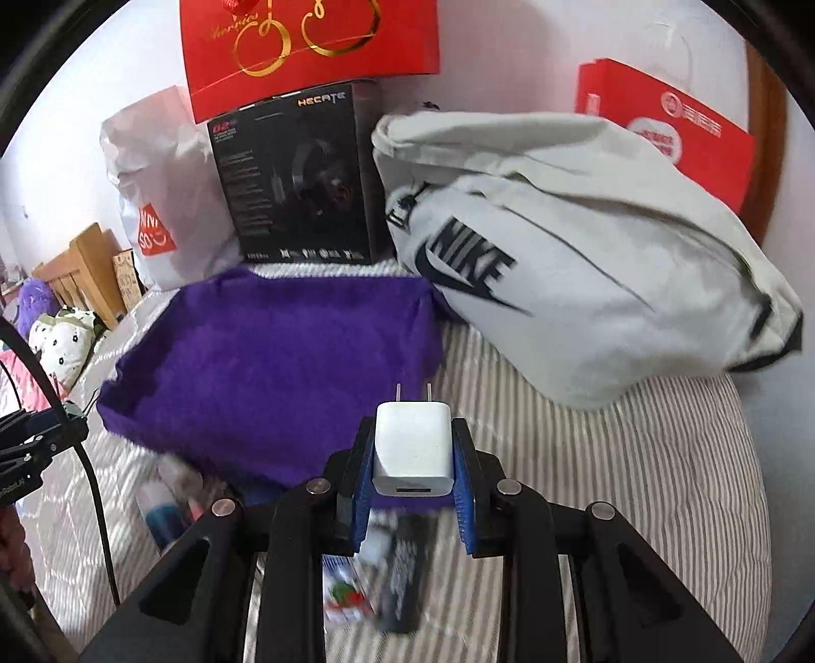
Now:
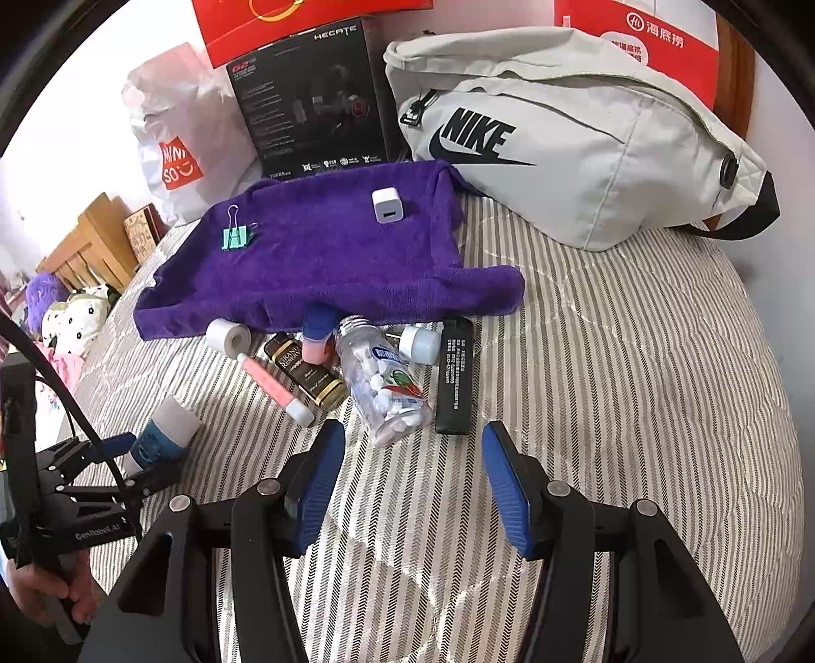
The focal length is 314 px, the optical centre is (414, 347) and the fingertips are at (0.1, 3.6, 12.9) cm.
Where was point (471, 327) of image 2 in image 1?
[426, 526]
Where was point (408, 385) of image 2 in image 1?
[349, 599]
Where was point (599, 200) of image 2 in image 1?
[605, 370]
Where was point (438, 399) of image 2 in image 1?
[381, 602]
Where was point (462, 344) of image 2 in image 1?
[414, 550]
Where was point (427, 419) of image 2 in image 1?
[369, 618]
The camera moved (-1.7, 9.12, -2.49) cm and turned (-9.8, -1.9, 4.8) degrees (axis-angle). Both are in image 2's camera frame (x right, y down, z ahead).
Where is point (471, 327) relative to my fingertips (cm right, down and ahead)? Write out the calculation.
Match in image 1: (426, 526)
Lens distortion: too large to triangulate
Estimated depth ≈ 20.7 cm
Right of the camera = (x − centre x) × depth / focal length = (471 − 414) × 20.7 / 314 = 3.8 cm
Down from the camera = (y − centre y) × depth / focal length = (327 − 347) × 20.7 / 314 = -1.3 cm
Offset = (right, down, depth) − fingertips = (3.8, -1.3, 20.7) − (0.1, 3.6, 12.9) = (3.7, -4.9, 7.8) cm
Between the fingers? no
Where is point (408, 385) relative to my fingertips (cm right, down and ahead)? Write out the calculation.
Match in image 1: (349, 599)
Lens distortion: too large to triangulate
Estimated depth ≈ 17.2 cm
Right of the camera = (x − centre x) × depth / focal length = (408 − 414) × 17.2 / 314 = -0.3 cm
Down from the camera = (y − centre y) × depth / focal length = (385 − 347) × 17.2 / 314 = 2.1 cm
Offset = (right, down, depth) − fingertips = (-0.3, 2.1, 17.2) − (0.1, 3.6, 12.9) = (-0.4, -1.5, 4.3) cm
Between the fingers? no
